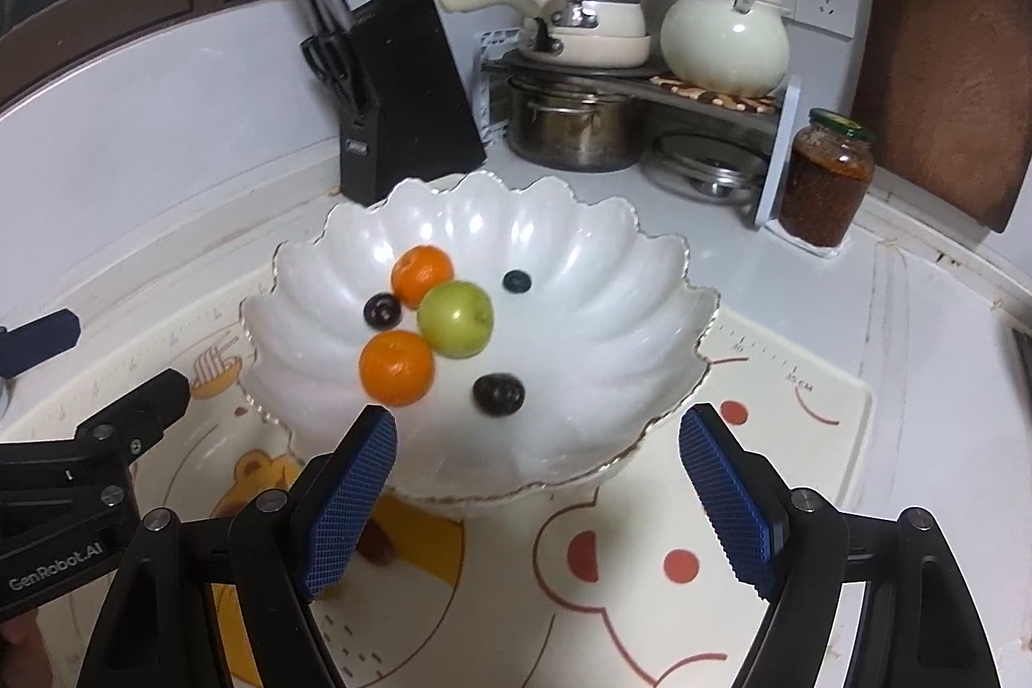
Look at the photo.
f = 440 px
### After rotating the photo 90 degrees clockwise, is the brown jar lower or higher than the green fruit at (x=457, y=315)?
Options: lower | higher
lower

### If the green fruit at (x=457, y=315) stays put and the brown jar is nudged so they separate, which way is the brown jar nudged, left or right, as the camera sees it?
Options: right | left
right

